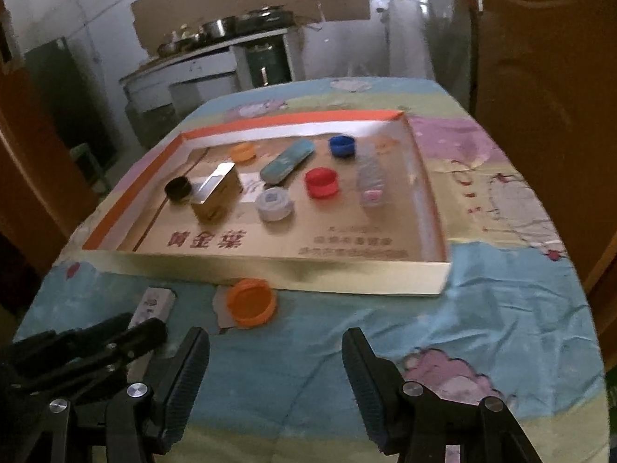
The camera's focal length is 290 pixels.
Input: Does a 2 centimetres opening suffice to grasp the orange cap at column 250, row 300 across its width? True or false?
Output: False.
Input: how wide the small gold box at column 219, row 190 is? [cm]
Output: 3.2 centimetres.
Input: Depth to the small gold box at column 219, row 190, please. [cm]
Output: 26.2 centimetres.
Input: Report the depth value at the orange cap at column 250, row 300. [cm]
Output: 17.9 centimetres.
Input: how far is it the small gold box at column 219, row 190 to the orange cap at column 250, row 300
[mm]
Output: 128 millimetres.
